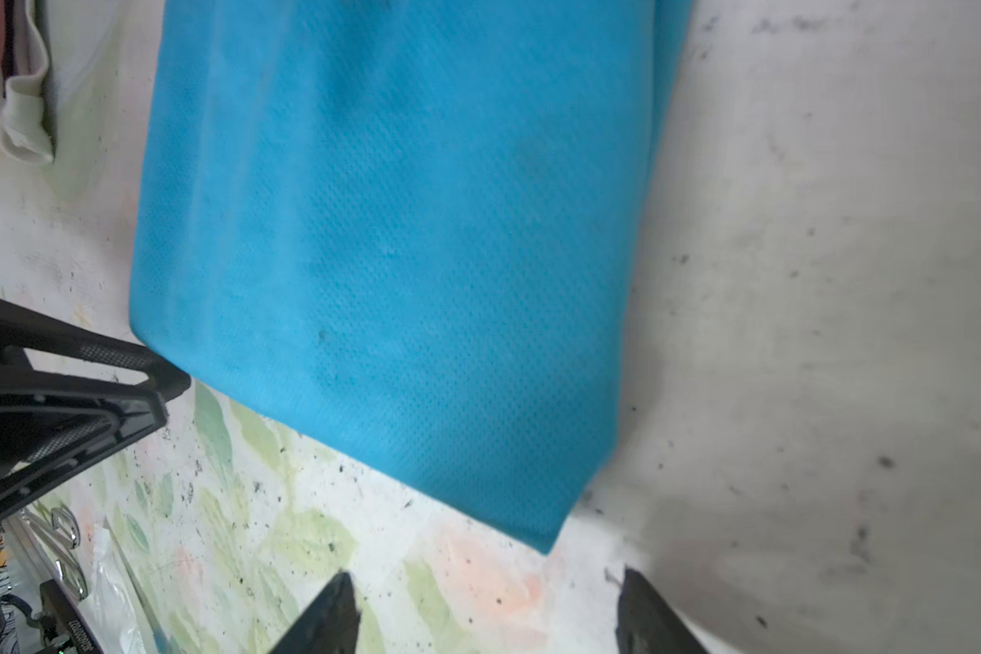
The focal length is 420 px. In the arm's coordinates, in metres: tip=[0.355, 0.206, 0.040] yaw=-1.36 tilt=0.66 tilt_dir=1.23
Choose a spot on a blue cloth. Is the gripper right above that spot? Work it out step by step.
Blue cloth: pixel (405, 121)
Spot straight below the gripper: (533, 538)
Error right in the picture ≈ -0.018 m
Error up in the picture ≈ 0.097 m
Picture right, in the arm's axes = (cos(yaw), sin(yaw)) = (cos(-1.36), sin(-1.36)) = (0.209, -0.978)
Picture up, in the arm's axes = (-sin(yaw), cos(yaw)) = (0.978, 0.209)
Move = error right * picture right + error up * picture up = -0.018 * (0.209, -0.978) + 0.097 * (0.978, 0.209) = (0.091, 0.038) m
Goal = tip + move = (0.355, 0.206) + (0.091, 0.038) = (0.446, 0.244) m
Distance to move = sqrt(0.091^2 + 0.038^2) = 0.099 m
Lined up (within 0.02 m)? 0.099 >= 0.02, so no
